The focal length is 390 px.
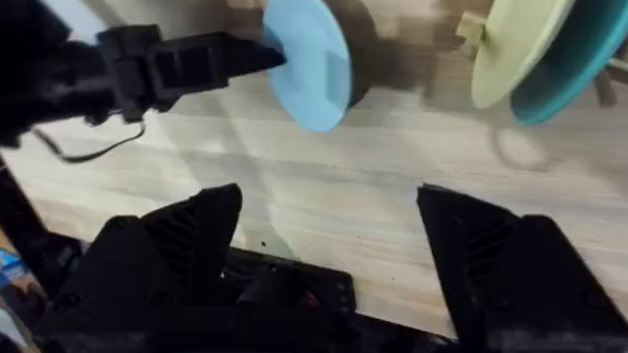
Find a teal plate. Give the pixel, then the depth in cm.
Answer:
(593, 54), 14.5 cm

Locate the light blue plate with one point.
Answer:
(311, 59)

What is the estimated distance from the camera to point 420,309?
1.477 feet

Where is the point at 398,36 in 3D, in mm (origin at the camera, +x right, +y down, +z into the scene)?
(65, -107, 295)

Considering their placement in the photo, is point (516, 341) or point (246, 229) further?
point (246, 229)

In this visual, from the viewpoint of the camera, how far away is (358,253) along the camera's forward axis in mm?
444

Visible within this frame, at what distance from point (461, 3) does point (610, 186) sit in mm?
176

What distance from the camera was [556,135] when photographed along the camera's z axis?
0.282m

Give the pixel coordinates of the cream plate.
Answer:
(529, 44)

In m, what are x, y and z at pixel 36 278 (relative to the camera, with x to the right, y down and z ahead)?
(-0.929, 0.343, 1.344)

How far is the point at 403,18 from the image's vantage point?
0.937 feet

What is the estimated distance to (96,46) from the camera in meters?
0.285

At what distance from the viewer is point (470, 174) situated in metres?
0.329

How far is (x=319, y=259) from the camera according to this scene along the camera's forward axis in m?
0.481

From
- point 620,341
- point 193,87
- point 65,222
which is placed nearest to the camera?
point 620,341

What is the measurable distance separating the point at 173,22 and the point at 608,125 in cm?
38.1

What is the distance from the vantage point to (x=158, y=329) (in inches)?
4.27

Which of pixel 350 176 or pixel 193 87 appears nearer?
pixel 193 87

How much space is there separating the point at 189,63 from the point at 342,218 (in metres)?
0.225

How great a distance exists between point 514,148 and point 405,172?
0.094m
